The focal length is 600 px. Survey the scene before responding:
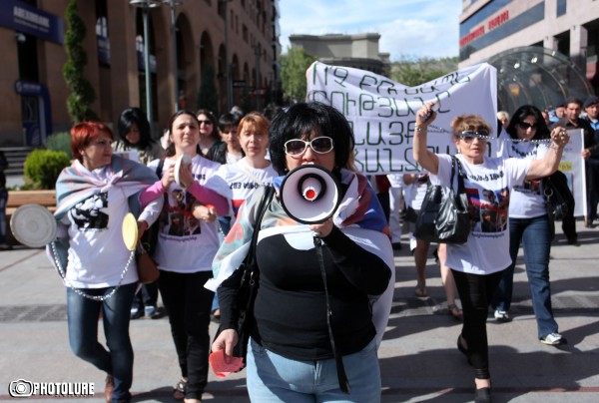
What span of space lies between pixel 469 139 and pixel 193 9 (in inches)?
1382

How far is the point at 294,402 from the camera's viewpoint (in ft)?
7.57

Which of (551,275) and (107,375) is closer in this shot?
(107,375)

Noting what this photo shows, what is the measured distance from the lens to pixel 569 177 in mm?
7926

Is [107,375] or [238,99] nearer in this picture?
[107,375]

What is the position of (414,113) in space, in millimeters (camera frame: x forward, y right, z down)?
(5500, 1063, -815)

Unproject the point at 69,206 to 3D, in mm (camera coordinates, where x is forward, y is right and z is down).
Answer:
(3752, -1447, 35)

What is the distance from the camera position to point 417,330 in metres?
5.37

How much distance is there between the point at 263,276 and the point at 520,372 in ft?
9.28

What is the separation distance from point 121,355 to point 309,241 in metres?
2.12

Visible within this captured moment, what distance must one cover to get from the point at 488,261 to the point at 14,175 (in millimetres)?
18106

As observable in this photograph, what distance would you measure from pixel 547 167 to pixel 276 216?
2.46 meters

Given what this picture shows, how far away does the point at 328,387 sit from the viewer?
2275mm

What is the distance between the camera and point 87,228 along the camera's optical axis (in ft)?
12.3

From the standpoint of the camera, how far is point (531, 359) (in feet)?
15.1

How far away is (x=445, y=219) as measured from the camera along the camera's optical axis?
4047 mm

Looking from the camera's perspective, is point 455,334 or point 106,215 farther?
point 455,334

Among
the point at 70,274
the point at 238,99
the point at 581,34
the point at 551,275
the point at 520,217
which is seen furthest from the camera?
the point at 238,99

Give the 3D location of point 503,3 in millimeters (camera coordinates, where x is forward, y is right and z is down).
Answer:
(43812, 14993, -14553)

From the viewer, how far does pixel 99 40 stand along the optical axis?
30.0m

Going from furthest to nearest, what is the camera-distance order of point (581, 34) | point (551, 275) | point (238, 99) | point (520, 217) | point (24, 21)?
1. point (238, 99)
2. point (581, 34)
3. point (24, 21)
4. point (551, 275)
5. point (520, 217)

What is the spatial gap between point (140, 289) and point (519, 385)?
370 cm

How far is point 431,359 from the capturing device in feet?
15.4
